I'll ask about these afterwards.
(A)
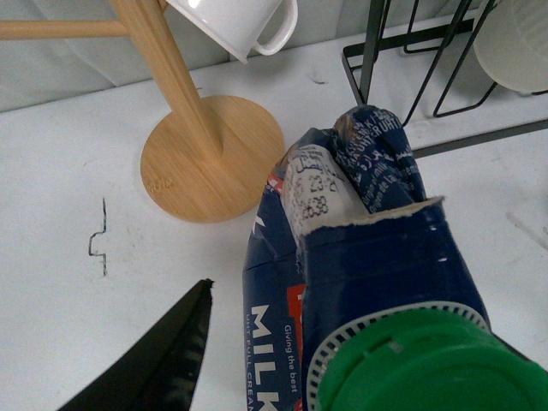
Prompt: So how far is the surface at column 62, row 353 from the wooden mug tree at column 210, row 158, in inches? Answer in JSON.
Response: {"answer_in": 7.3}

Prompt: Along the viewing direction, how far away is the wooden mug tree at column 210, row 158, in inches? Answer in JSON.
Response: {"answer_in": 11.2}

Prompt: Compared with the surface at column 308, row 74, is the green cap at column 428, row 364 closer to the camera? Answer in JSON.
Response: {"answer": true}

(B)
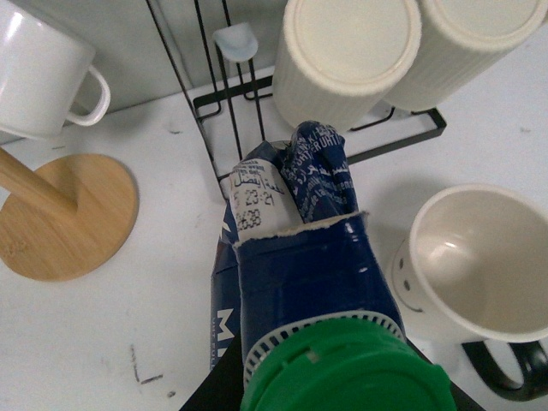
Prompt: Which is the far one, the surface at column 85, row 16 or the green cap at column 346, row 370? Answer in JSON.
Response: {"answer": "surface at column 85, row 16"}

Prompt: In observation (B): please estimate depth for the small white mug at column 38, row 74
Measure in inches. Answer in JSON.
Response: {"answer_in": 7.8}

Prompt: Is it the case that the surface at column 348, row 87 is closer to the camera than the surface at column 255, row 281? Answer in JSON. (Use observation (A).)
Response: {"answer": false}

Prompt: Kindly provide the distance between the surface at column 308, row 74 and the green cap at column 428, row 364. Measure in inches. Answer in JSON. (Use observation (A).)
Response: {"answer_in": 13.1}

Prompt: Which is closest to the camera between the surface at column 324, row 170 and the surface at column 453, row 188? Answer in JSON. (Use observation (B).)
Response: {"answer": "surface at column 324, row 170"}

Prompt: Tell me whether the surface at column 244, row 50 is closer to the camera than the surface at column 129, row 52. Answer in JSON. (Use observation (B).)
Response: {"answer": true}

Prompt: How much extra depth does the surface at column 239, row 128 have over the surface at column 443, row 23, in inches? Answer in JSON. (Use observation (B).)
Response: {"answer_in": 6.5}

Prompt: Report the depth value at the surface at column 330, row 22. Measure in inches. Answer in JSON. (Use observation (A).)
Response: {"answer_in": 12.7}

